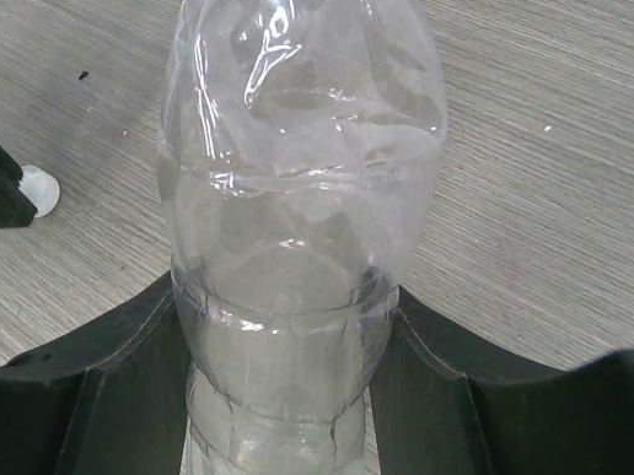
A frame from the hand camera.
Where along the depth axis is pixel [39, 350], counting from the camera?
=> about 8.0 cm
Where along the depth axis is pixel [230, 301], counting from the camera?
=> about 12.2 cm
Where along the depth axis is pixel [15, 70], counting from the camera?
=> about 32.4 cm
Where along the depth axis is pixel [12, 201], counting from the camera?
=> about 24.7 cm
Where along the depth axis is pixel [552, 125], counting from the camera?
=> about 25.9 cm
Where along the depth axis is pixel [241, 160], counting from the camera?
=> about 13.3 cm
